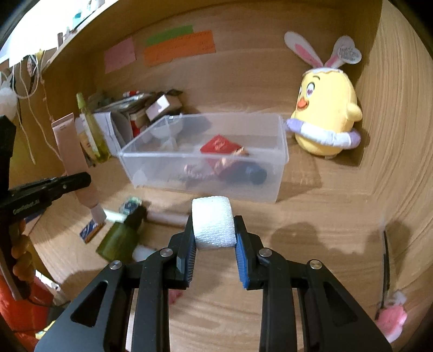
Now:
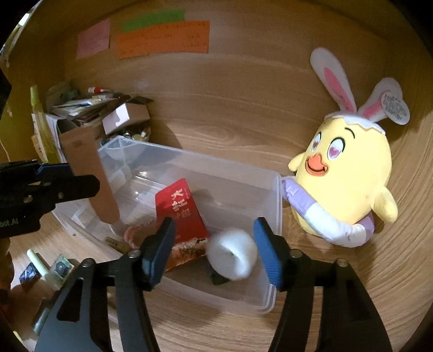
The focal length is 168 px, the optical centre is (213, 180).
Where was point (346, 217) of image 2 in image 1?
[331, 127]
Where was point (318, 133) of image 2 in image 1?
[300, 86]
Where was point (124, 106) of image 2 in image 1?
[163, 96]
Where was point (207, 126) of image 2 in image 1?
[226, 102]
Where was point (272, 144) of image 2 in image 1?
[276, 106]
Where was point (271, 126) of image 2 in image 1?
[271, 93]
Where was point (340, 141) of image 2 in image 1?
[311, 84]
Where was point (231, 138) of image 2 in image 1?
[245, 108]
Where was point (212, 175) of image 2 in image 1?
[237, 126]
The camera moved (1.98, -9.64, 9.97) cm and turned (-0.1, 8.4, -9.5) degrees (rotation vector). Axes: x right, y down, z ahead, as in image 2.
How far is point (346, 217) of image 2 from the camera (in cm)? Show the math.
Same point in image 1: (331, 127)
Lens distortion: too large to triangulate
Depth by eye ≈ 14.0 cm
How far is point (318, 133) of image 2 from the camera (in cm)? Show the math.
Same point in image 1: (300, 86)
Lens distortion: too large to triangulate
Depth by eye ≈ 19.3 cm
